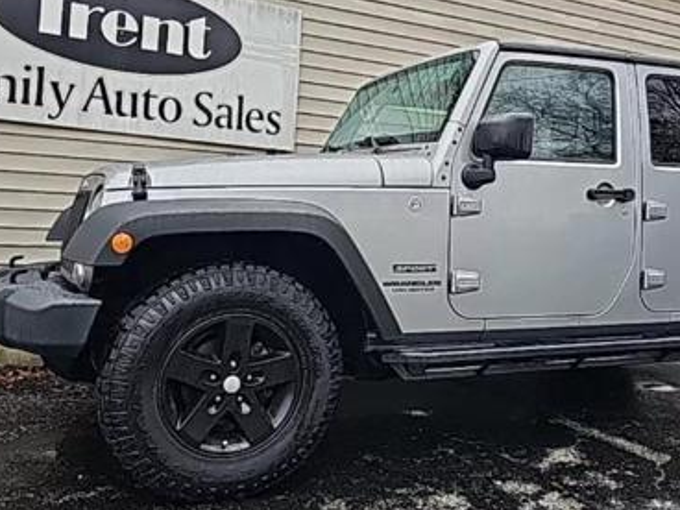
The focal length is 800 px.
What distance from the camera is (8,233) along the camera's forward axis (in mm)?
5312

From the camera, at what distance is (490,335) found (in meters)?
3.36

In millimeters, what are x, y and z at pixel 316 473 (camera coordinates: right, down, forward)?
(-87, 883, 3314)

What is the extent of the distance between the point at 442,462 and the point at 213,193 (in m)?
1.51

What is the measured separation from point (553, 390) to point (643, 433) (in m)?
0.92

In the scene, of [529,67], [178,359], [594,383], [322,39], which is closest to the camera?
[178,359]

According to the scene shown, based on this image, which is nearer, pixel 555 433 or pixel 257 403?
pixel 257 403

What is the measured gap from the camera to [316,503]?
299 cm

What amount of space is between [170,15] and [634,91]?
329cm

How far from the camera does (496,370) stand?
11.0ft

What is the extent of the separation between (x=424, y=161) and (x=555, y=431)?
1.61 metres

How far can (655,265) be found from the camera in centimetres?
362

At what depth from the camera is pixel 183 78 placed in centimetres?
566

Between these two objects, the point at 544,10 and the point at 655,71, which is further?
the point at 544,10

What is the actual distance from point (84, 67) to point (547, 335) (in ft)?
11.7

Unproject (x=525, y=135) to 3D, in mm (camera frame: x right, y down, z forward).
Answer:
(733, -470, 3100)

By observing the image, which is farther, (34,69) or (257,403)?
(34,69)

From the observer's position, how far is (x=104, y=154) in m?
5.51

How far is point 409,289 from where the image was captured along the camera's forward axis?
10.5 ft

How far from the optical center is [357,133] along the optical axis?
13.3ft

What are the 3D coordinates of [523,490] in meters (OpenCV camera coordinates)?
(0.71, 0.91, 3.10)

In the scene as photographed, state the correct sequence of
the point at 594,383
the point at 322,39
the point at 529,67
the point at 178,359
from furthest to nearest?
1. the point at 322,39
2. the point at 594,383
3. the point at 529,67
4. the point at 178,359

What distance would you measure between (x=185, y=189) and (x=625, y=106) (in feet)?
6.71
